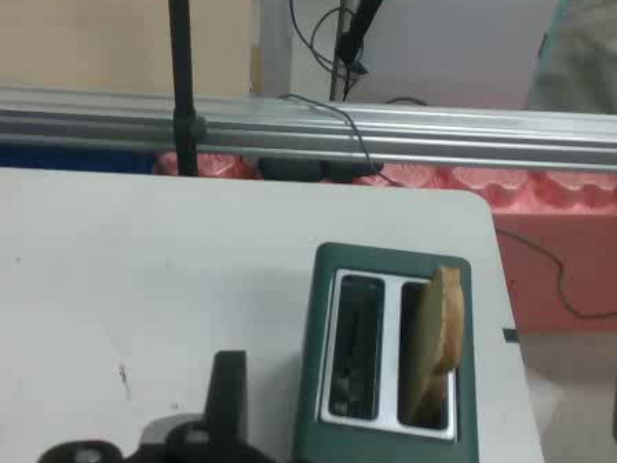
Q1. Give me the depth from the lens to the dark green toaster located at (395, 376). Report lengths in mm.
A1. 594 mm.

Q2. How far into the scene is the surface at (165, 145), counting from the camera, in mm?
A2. 1076 mm.

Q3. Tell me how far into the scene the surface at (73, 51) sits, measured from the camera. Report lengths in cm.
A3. 118.4 cm.

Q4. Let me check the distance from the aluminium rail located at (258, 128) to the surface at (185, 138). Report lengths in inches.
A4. 3.8 in.

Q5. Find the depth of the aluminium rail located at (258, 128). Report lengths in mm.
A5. 1054 mm.

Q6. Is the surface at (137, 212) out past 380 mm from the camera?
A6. Yes.

